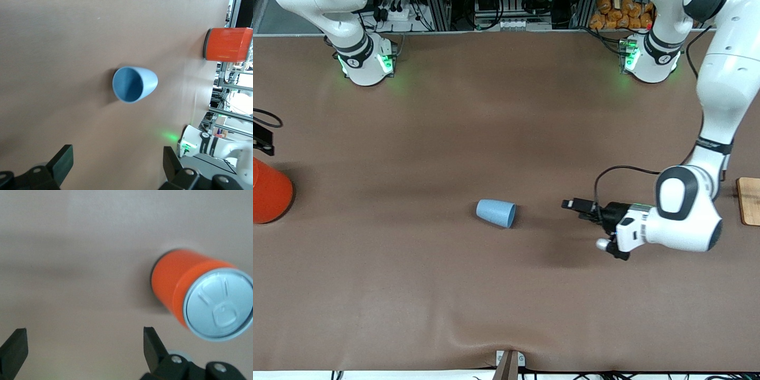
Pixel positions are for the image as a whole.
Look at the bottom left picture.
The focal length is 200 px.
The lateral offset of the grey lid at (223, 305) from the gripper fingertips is twenty-eight centimetres right.
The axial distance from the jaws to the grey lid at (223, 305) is twenty-four centimetres.
